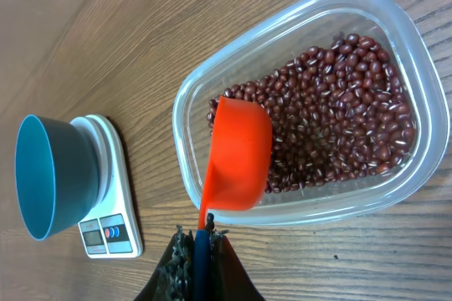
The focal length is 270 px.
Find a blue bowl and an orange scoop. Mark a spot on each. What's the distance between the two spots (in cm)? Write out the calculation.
Blue bowl: at (57, 178), depth ≈ 30.5 cm
Orange scoop: at (241, 140), depth ≈ 13.5 cm
Offset across the image ≈ 19.1 cm
Depth offset = 30.5 − 13.5 = 17.0 cm
Straight-line distance = √(offset across the image² + depth offset²) = √(19.1² + 17.0²) = 25.6 cm
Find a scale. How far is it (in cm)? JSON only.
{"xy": [107, 227], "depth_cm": 39.7}
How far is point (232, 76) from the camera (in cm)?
20.3
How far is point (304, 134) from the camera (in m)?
0.202
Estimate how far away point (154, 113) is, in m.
0.350
